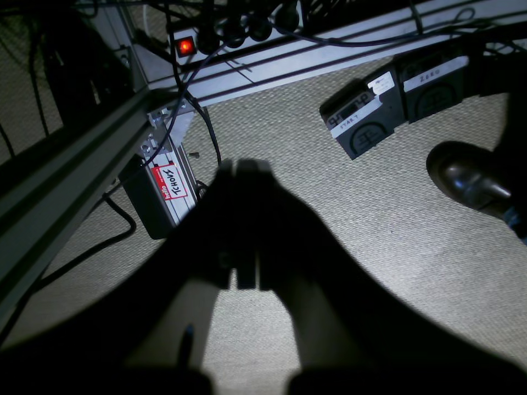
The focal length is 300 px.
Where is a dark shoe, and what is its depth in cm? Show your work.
Pixel: (467, 176)
Opposite edges: (461, 203), (481, 148)
Size in the image = sqrt((481 - 461)^2 + (203 - 148)^2) = 59 px
Actual size: about 11.0 cm
Depth = focal length * actual size / size in the image = 300 * 11.0 / 59 = 55.9 cm
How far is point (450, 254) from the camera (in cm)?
74.3
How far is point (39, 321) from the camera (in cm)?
87.8
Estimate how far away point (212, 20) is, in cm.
43.5
